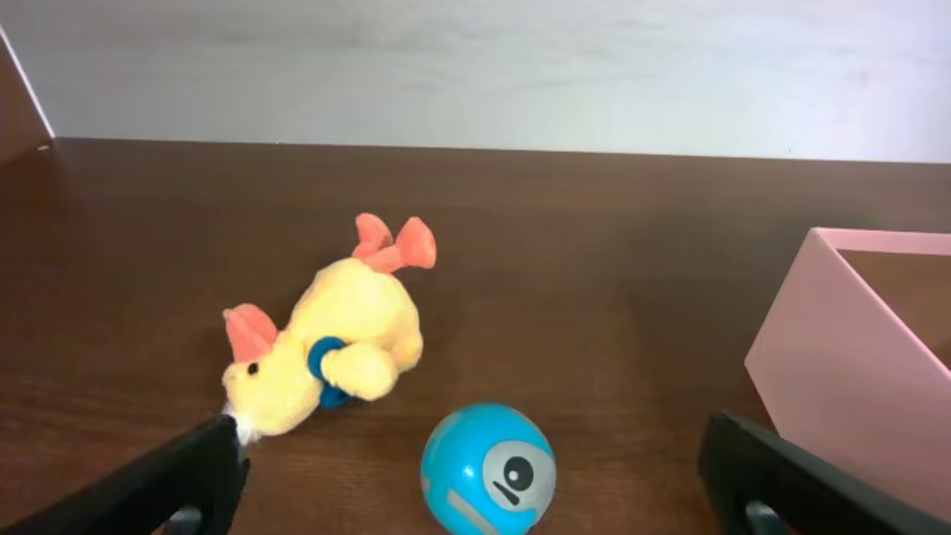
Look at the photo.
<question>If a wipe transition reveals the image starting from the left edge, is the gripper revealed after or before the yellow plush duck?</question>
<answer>after</answer>
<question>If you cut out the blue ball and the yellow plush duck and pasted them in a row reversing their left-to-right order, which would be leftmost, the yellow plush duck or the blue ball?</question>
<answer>the blue ball</answer>
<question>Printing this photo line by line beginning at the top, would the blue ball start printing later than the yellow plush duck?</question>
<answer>yes</answer>
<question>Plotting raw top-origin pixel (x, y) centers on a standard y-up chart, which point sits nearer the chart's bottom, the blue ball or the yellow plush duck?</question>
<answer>the yellow plush duck</answer>
